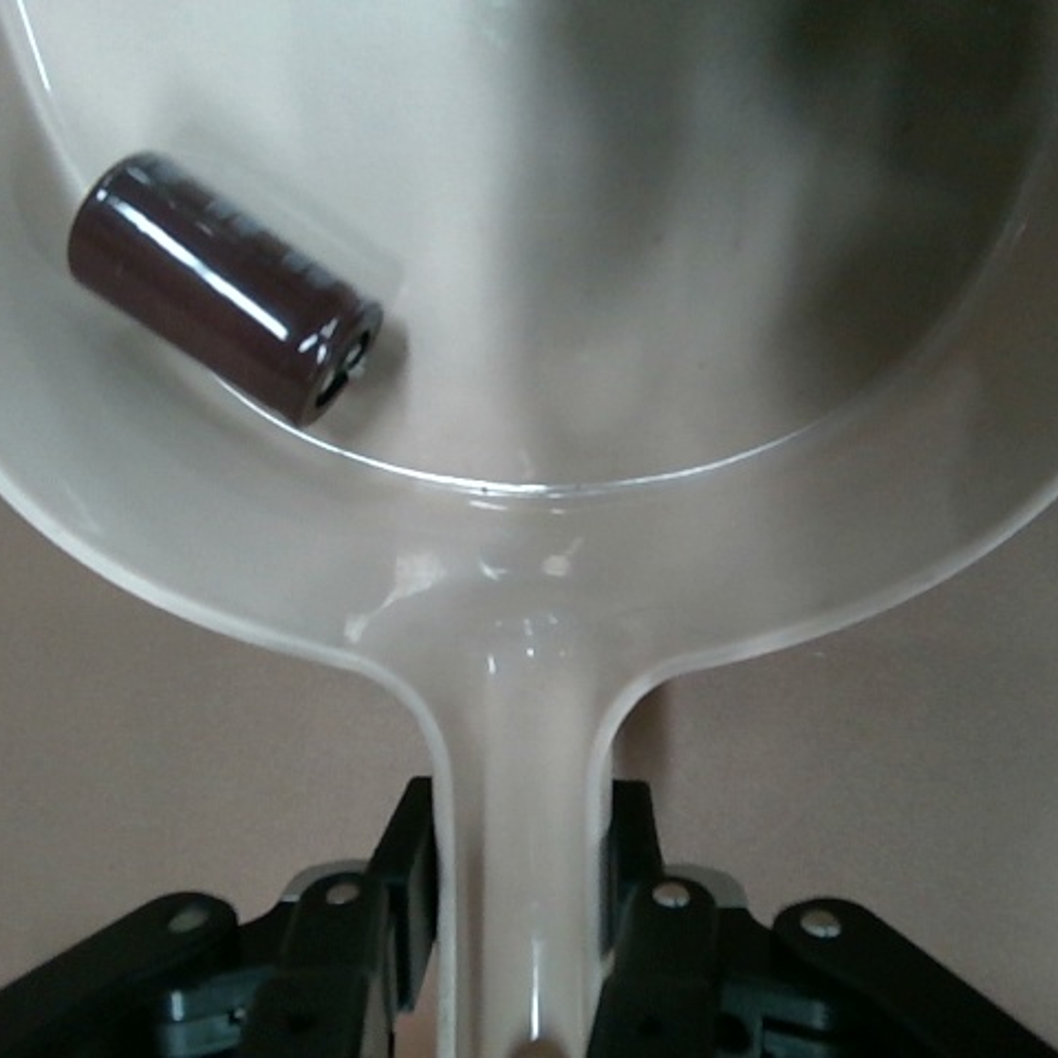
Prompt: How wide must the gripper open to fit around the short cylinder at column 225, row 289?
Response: 2.8 centimetres

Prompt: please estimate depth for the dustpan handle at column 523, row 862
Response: 13.6 centimetres

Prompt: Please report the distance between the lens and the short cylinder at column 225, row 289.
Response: 15.9 centimetres

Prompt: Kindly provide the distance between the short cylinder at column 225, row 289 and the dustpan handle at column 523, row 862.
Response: 11.6 centimetres

